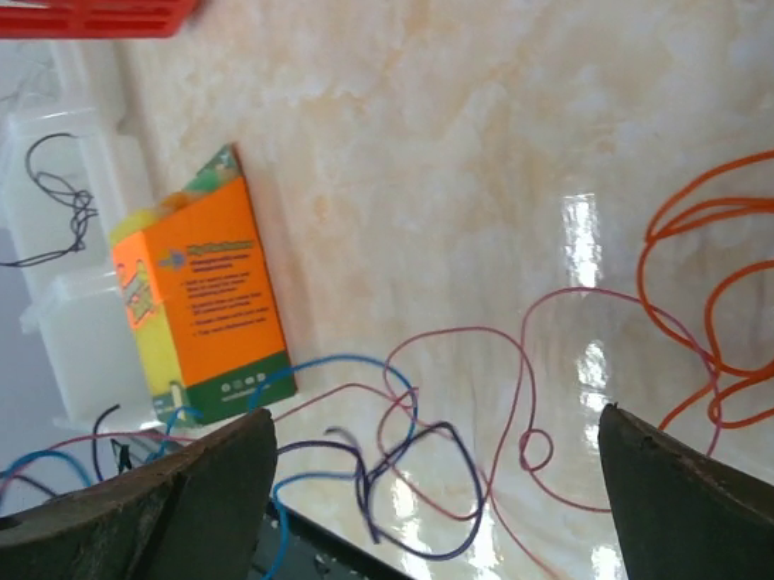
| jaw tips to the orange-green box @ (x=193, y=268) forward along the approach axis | 15.3 cm |
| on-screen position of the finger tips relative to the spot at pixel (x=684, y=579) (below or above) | Above |
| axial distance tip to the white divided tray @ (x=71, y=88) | 32.5 cm |
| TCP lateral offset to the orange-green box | 14.2 cm left |
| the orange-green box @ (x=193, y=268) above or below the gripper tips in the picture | Above |
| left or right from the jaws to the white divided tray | Left |
